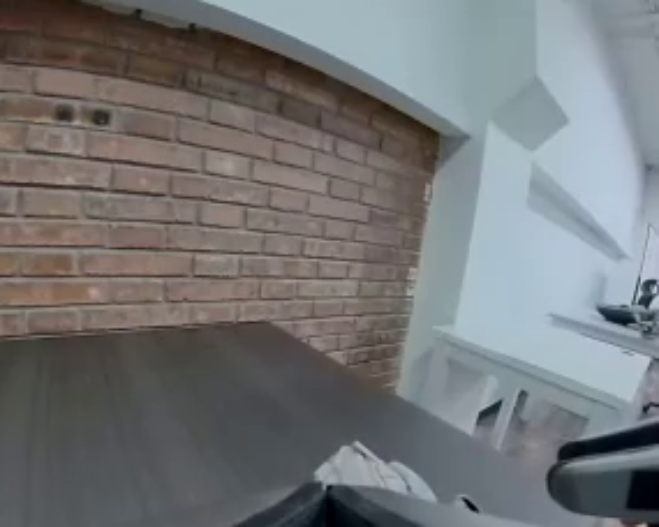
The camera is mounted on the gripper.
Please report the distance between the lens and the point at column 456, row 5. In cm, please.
Approximately 105.6cm
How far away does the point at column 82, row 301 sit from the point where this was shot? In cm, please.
Approximately 63.7cm
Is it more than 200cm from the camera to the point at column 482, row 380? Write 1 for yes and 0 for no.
0
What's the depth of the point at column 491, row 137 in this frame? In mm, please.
Approximately 1170mm
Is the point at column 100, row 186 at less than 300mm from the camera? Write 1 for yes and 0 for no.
0
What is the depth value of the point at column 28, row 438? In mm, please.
Approximately 300mm
